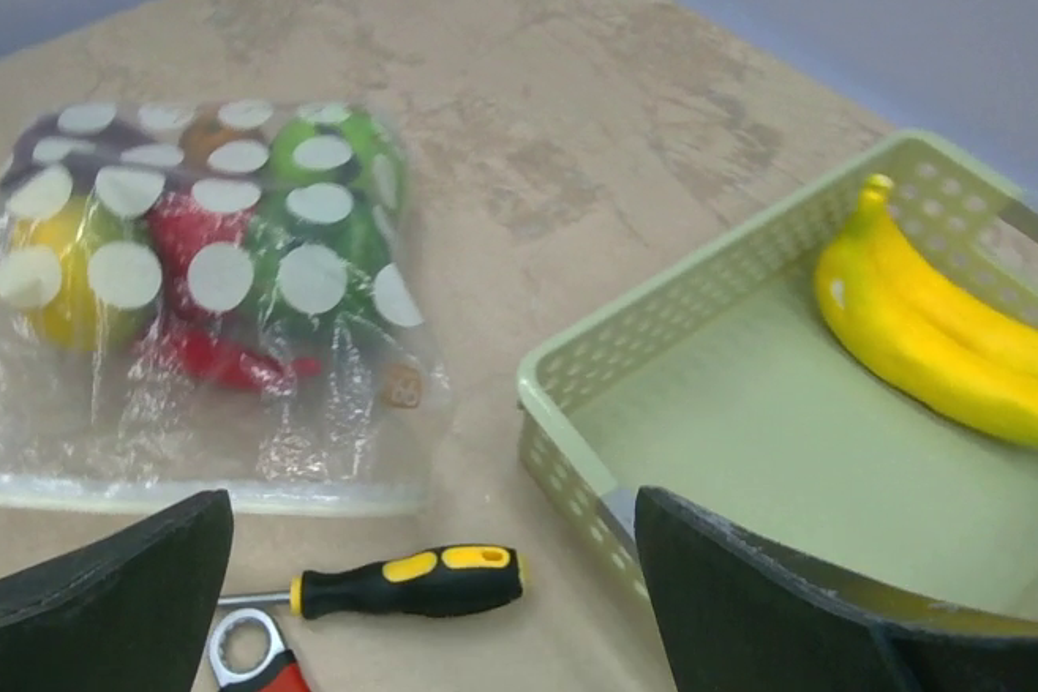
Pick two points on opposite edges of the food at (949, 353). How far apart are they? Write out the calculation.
True span ≈ 14.1 cm
Edges: (839, 234), (1035, 446)
Span in the image = √((1035 − 839)² + (446 − 234)²) = 289 px
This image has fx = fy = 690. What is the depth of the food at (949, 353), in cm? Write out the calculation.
Distance from the camera = focal length × true span ÷ span in the image = 690 × 14.1 ÷ 289 = 33.7 cm
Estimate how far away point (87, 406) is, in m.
0.285
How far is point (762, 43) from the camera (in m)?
0.558
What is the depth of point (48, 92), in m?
0.497
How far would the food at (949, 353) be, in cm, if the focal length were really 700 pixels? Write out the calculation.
Distance from the camera = focal length × true span ÷ span in the image = 700 × 14.1 ÷ 289 = 34.2 cm
